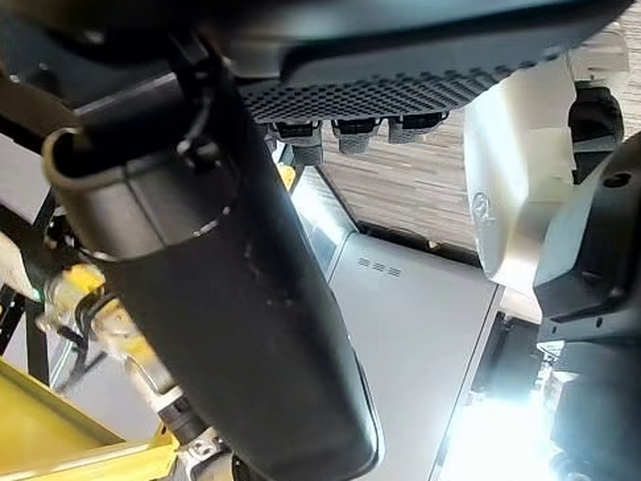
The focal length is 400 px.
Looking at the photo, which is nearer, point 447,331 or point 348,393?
point 348,393

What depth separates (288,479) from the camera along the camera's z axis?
0.100 metres

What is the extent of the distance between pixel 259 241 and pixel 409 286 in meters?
1.725

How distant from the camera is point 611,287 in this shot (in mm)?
127

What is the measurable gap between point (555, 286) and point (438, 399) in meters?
1.609

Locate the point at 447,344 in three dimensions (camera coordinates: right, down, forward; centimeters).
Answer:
(52.3, 42.3, 161.4)

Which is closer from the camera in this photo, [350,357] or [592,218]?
[350,357]

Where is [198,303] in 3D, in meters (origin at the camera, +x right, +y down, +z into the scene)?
(-0.021, 0.011, 0.068)

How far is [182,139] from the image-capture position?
0.056 metres

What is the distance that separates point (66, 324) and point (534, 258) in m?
0.408

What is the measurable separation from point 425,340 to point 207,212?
171.1cm

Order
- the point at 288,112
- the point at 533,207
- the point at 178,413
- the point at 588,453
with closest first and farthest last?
1. the point at 288,112
2. the point at 588,453
3. the point at 533,207
4. the point at 178,413

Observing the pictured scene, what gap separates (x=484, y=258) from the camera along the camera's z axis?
247mm

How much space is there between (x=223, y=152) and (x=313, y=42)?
1.9 centimetres

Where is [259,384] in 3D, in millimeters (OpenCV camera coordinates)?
(-12, 29, 79)

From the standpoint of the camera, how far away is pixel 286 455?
92 millimetres

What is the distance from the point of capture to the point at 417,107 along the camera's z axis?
80 mm

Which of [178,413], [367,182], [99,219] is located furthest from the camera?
[367,182]

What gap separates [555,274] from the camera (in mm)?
151

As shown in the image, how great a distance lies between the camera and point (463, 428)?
1.552m

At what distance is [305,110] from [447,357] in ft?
5.534

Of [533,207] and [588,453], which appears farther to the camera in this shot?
[533,207]

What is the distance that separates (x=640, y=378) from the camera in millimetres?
119
